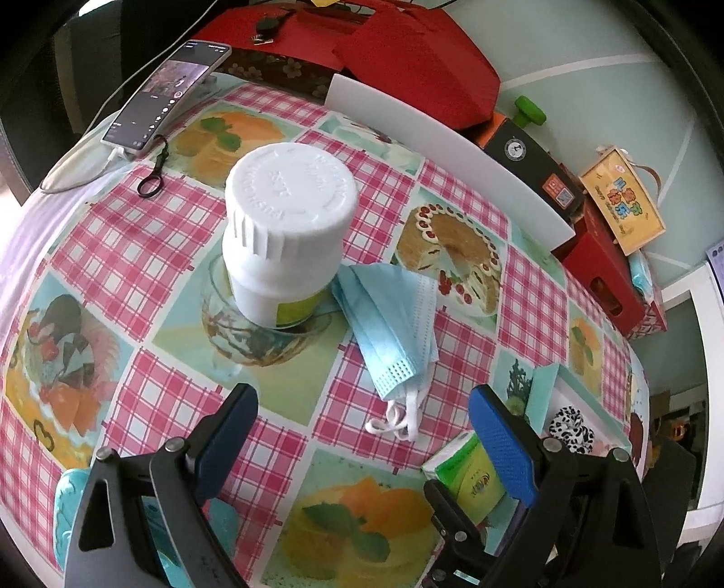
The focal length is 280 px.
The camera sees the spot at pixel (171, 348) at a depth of 5.6 in.
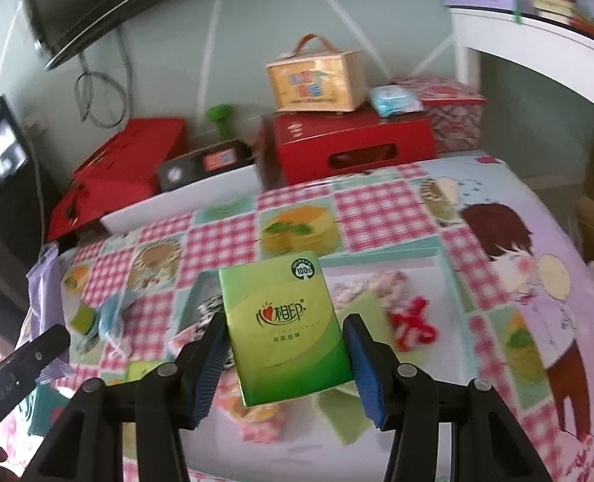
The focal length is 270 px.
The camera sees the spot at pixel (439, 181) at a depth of 15.0 in.
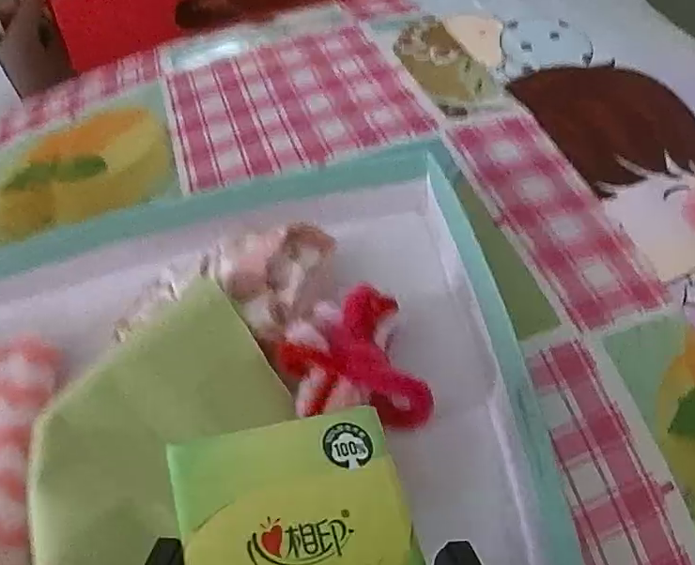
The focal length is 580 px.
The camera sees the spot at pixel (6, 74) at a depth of 14.4 in.
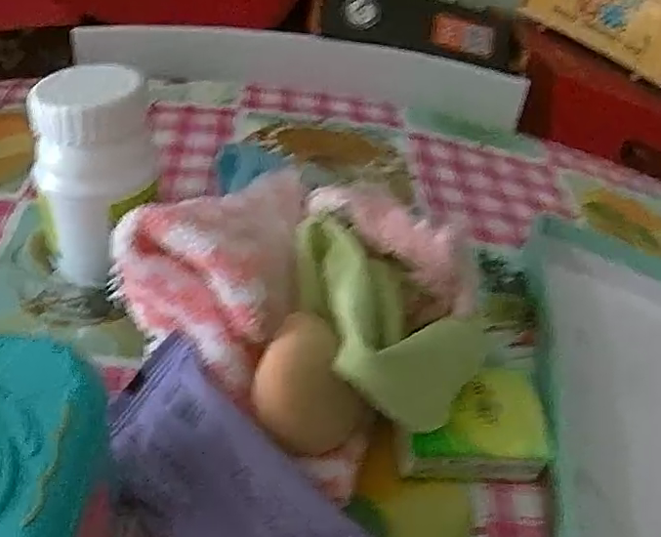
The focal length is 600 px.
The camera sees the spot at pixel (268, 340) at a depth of 8.3 in.
